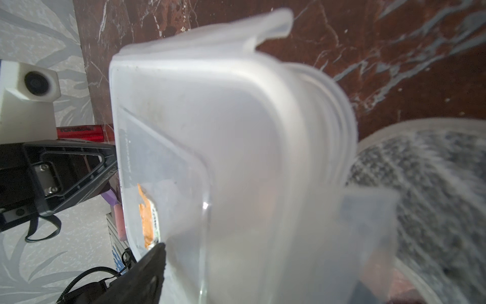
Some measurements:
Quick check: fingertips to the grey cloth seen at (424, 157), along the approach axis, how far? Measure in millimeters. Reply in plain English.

The grey cloth seen at (424, 157) lies ahead of the gripper tips, along the gripper axis, by 11 mm.

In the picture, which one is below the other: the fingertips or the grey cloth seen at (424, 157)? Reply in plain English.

In the picture, the fingertips are below the grey cloth seen at (424, 157).

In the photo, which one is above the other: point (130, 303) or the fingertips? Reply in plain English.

In the photo, the fingertips are above point (130, 303).

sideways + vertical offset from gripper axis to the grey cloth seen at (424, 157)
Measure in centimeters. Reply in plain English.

To center the grey cloth seen at (424, 157) on the tool axis, the gripper moves 9.0 cm to the right and 4.9 cm up.

